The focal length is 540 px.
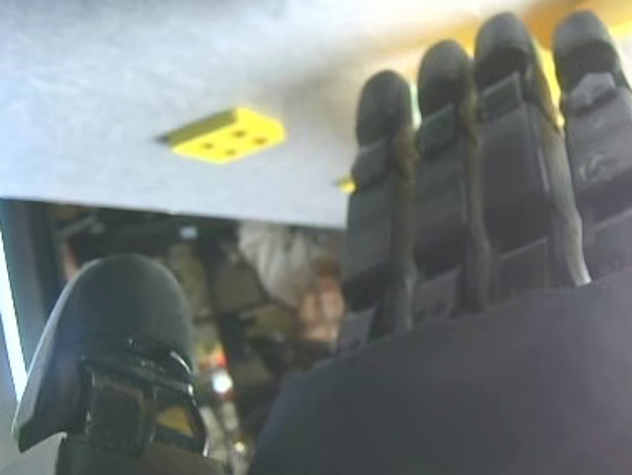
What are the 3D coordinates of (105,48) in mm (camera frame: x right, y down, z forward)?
(-70, -64, 203)

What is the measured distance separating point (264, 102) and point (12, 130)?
0.101m

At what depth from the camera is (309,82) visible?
25.9 centimetres

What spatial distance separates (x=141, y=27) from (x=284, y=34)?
5.0cm

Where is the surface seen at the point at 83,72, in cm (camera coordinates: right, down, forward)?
(-8.1, -5.9, 21.4)

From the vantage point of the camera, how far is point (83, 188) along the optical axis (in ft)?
1.063

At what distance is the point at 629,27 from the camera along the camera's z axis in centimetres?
21.2

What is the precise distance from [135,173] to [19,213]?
216 mm

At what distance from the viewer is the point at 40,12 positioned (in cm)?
17.7

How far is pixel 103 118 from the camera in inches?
9.90

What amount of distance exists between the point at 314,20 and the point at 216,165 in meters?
0.148

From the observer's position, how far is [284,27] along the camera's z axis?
8.30 inches

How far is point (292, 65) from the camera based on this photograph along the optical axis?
0.789 feet

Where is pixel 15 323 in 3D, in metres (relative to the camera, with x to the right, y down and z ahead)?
(-0.222, 0.064, 0.464)

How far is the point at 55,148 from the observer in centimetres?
27.0

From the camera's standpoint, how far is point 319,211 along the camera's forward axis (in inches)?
20.52

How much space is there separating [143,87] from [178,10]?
0.052m
